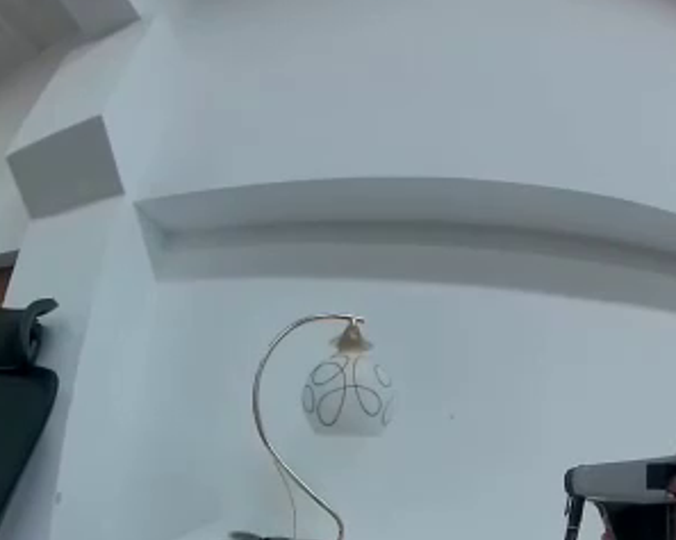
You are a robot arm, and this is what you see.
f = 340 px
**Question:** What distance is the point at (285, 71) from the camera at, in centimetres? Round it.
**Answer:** Its depth is about 96 centimetres.

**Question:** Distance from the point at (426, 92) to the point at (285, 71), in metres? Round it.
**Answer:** Approximately 0.39 metres.

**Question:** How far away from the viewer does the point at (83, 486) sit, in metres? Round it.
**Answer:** Its depth is about 0.52 metres.

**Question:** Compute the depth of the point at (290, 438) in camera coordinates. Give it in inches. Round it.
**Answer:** I'd estimate 26 inches.

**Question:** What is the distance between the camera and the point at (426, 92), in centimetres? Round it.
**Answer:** Approximately 86 centimetres.

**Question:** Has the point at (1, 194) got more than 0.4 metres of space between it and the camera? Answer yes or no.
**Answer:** Yes.

